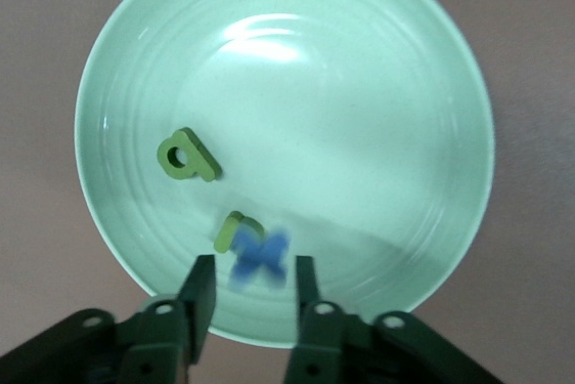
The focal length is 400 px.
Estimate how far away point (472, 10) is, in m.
0.185
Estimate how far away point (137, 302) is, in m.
0.247
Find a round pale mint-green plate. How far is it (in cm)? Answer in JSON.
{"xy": [317, 71], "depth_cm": 19.7}
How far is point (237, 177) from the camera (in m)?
0.214
